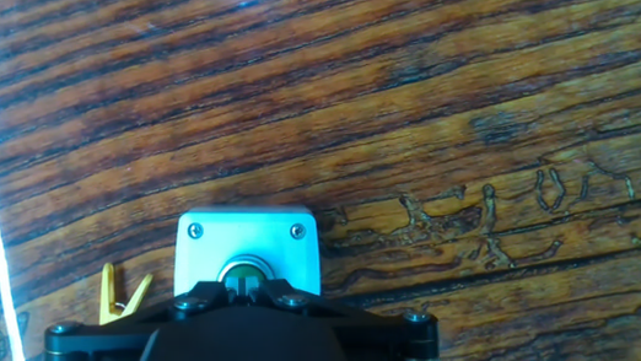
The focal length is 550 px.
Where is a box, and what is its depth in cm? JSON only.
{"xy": [248, 251], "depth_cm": 27.9}
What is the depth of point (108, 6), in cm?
37.1
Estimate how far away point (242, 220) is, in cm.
28.1
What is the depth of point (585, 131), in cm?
34.8
